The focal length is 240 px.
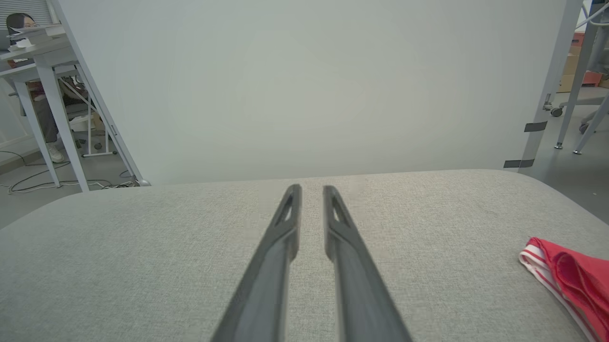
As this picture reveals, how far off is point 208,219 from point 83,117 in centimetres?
258.2

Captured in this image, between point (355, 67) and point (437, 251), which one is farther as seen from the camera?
point (355, 67)

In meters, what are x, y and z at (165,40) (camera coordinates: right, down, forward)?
(-0.364, -0.343, 0.604)

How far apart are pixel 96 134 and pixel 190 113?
2141 mm

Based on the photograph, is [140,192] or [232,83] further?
[232,83]

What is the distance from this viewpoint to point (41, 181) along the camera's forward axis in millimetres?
1827

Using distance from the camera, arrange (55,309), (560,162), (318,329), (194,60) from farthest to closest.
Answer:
1. (560,162)
2. (194,60)
3. (55,309)
4. (318,329)

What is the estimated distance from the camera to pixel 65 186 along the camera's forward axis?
167.1cm

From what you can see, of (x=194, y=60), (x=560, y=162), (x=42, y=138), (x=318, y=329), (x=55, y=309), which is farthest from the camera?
(x=42, y=138)

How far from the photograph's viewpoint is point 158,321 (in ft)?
0.740

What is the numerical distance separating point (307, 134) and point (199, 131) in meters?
0.339

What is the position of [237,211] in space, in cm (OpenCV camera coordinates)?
(-10.7, 6.7, 37.8)

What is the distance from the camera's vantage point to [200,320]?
22.3 cm

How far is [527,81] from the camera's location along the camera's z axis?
1.577ft

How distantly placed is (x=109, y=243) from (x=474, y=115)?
0.754 meters

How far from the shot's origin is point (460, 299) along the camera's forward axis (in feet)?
0.693

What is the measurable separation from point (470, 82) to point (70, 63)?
5.138ft

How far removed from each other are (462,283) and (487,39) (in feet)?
1.644

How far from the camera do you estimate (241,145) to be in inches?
27.79

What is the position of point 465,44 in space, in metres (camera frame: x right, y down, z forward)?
(0.338, -0.263, 0.475)

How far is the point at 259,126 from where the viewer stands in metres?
0.665

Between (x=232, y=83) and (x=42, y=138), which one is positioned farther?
(x=42, y=138)

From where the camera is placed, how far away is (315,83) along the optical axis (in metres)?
0.577
